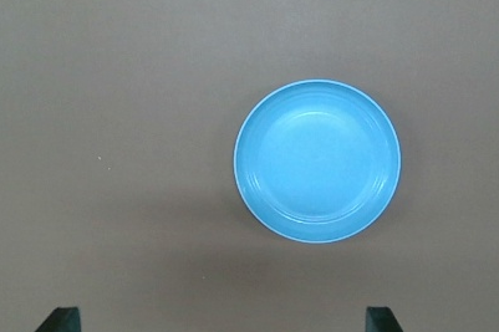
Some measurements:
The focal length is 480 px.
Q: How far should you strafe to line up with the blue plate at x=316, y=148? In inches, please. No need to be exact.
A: 3 inches to the right.
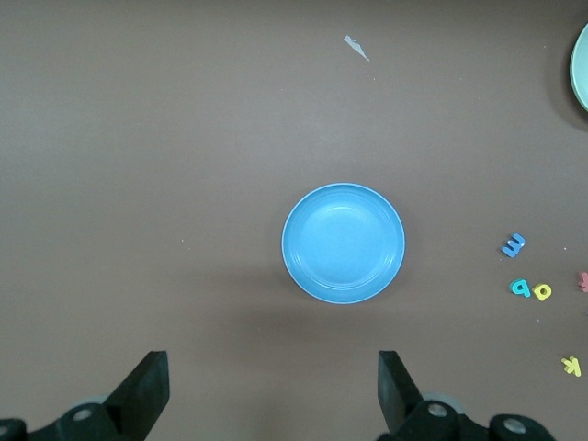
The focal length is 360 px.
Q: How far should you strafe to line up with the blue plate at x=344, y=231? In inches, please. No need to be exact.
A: 3 inches to the right.
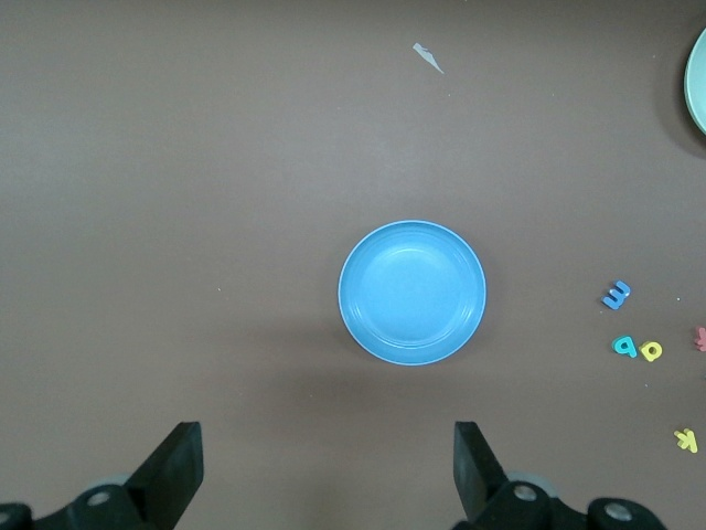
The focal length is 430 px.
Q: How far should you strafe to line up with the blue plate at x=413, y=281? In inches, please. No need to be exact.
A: 3 inches to the right.
